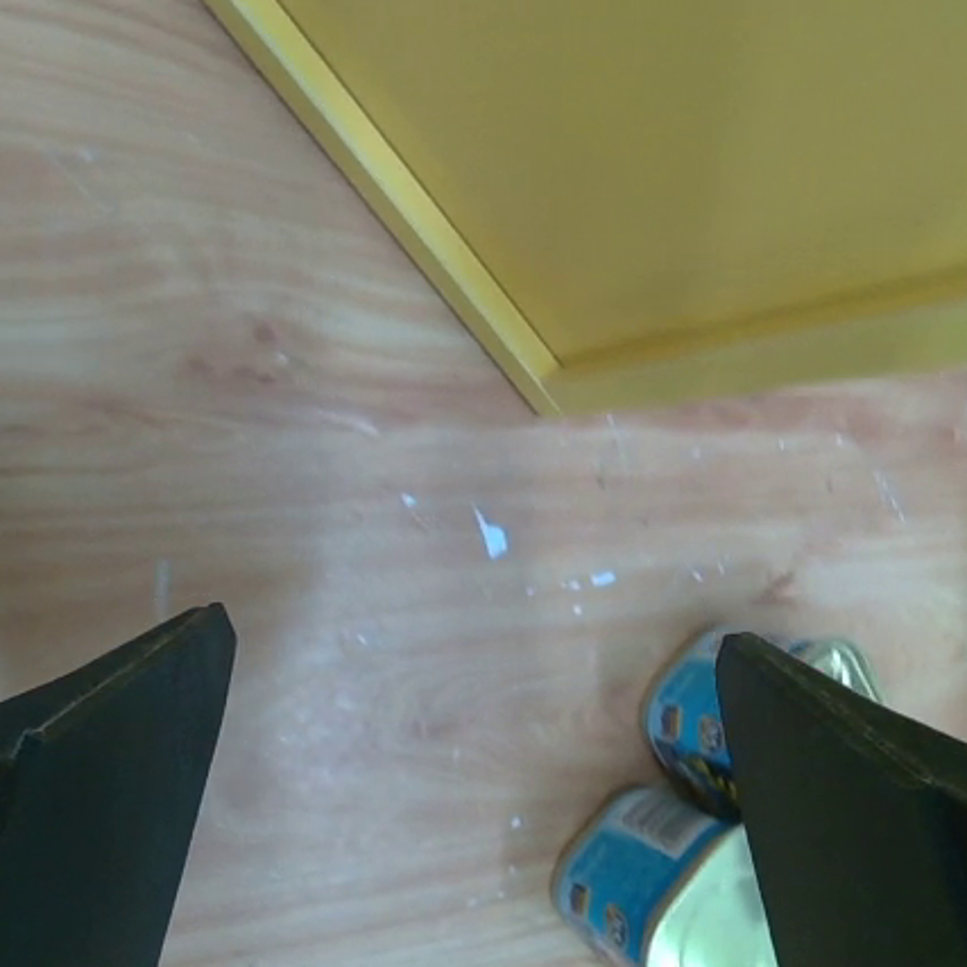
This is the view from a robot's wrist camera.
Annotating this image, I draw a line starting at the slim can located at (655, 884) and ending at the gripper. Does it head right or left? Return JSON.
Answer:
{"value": "left"}
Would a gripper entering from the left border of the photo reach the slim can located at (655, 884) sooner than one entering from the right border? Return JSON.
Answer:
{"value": "no"}
